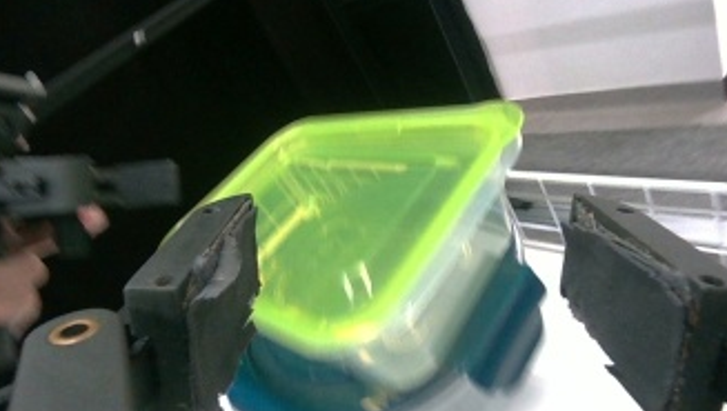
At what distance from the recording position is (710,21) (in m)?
1.373

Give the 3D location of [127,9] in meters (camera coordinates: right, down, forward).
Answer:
(-0.591, -0.491, 1.209)

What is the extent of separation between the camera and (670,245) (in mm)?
80

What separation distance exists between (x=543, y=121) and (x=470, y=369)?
1799 mm

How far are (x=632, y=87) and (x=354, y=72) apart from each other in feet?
3.184

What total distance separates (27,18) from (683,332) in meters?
1.348

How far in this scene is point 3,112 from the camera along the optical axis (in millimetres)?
290

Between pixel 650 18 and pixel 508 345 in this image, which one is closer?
pixel 508 345

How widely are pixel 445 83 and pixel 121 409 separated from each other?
174.9 cm

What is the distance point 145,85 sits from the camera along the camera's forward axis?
121.3 cm

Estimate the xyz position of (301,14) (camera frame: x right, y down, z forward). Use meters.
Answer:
(-0.201, -0.622, 1.563)

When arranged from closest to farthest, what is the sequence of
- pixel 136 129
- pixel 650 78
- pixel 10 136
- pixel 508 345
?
1. pixel 508 345
2. pixel 10 136
3. pixel 136 129
4. pixel 650 78

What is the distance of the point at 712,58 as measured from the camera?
1454 mm

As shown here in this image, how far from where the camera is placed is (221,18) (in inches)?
53.77

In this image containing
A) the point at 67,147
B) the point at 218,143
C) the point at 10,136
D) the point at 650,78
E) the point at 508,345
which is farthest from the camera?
the point at 650,78

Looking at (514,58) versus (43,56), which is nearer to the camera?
(43,56)

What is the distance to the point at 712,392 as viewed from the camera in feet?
0.242

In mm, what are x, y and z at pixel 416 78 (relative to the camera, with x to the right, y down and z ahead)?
(194, -459, 1742)

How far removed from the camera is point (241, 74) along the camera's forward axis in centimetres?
144.0

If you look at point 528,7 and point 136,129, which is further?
point 528,7

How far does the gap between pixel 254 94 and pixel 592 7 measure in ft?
3.621

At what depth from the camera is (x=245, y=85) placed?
1.459m
